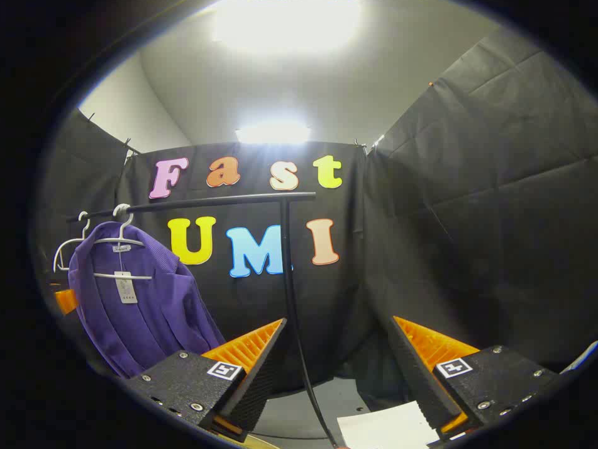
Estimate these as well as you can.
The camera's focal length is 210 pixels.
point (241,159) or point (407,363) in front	point (407,363)
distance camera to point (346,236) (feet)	4.2
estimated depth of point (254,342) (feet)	0.4
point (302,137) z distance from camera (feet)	11.4
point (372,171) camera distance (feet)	4.2
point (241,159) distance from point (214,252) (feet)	2.5
